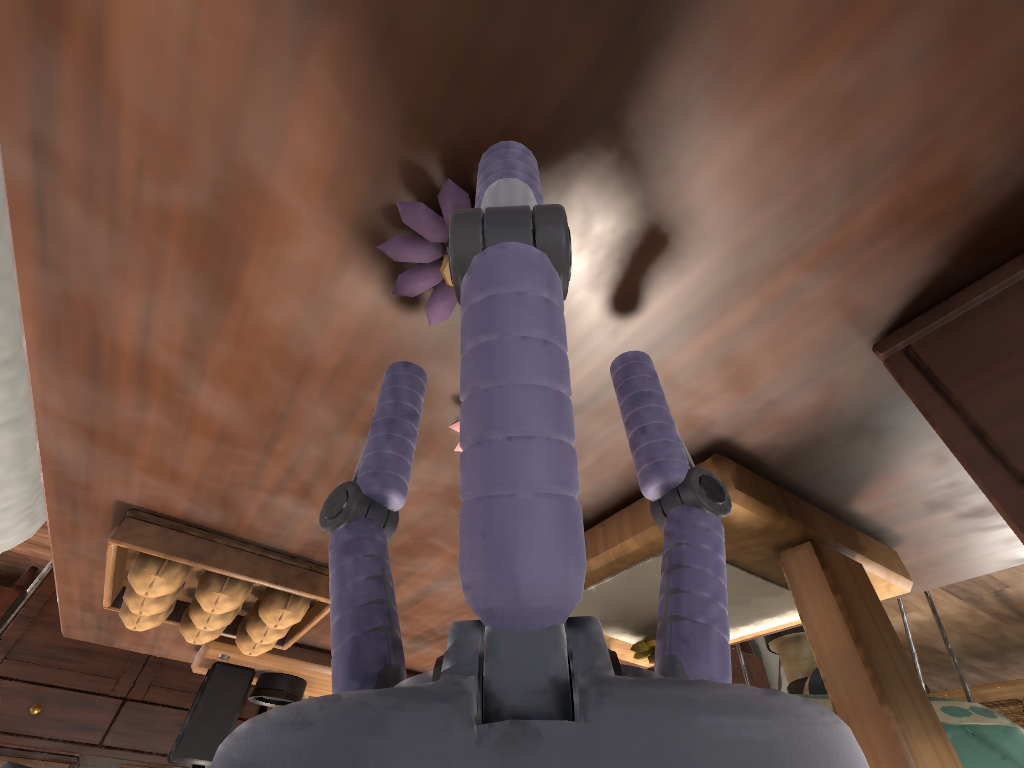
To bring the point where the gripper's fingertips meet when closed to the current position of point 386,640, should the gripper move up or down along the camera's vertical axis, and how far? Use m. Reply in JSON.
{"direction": "down", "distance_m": 0.065}

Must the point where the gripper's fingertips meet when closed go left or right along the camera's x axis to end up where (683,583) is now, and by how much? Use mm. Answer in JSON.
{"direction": "right", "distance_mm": 35}

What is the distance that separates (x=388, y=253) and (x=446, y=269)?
0.018m

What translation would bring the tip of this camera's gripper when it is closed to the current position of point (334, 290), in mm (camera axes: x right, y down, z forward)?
(-64, -19, 31)

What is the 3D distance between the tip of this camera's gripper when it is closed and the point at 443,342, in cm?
5.3

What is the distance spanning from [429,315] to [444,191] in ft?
0.138

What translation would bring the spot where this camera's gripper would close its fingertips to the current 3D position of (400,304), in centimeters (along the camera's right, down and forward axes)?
(-4.1, -1.5, 3.4)

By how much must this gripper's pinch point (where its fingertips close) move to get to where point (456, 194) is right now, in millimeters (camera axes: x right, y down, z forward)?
(-16, -37, -8)

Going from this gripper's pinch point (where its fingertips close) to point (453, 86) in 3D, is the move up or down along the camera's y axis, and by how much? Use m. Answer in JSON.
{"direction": "up", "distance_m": 0.062}

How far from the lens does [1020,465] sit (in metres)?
0.118

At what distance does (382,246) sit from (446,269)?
0.020 m

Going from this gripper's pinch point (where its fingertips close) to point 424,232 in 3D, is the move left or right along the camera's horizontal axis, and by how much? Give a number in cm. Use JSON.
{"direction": "left", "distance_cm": 2.7}

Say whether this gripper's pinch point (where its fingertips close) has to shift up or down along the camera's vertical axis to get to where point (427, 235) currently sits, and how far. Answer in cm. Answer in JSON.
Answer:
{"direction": "up", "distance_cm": 3.0}

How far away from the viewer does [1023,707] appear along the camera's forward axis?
7.173 feet

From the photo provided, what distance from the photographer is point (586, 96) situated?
0.386ft

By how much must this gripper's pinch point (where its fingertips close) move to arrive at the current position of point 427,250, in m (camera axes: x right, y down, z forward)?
(-0.027, -0.026, 0.007)

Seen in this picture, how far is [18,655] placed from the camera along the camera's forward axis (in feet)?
5.248

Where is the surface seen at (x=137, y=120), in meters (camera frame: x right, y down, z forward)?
(-0.104, -0.073, 0.128)

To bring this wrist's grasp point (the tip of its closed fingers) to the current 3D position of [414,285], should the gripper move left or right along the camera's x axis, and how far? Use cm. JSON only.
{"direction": "left", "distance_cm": 3.2}

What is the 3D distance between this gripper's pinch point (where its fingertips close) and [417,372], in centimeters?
3.6
